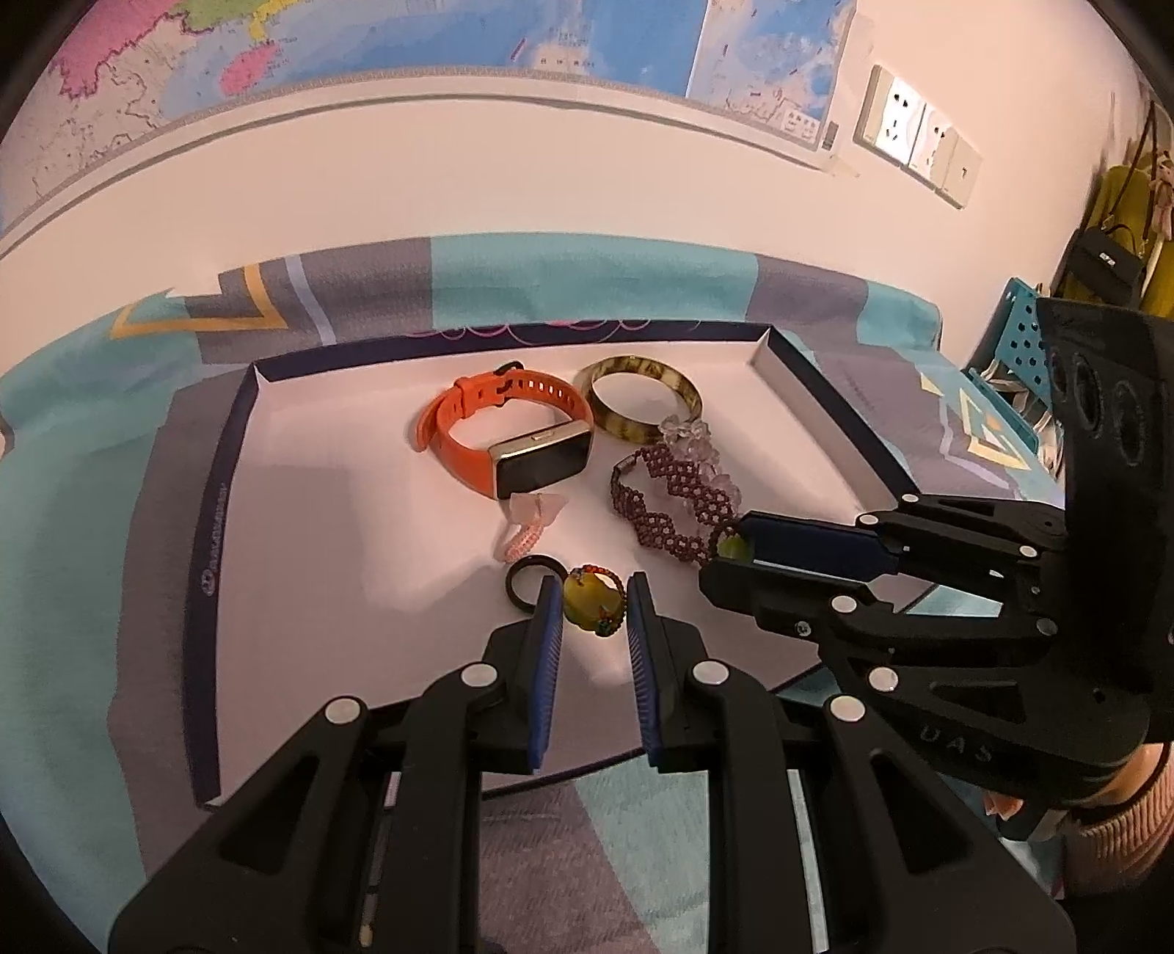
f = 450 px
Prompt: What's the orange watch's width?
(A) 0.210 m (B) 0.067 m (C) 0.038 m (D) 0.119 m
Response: (B)

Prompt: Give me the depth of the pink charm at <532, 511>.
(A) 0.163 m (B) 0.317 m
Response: (A)

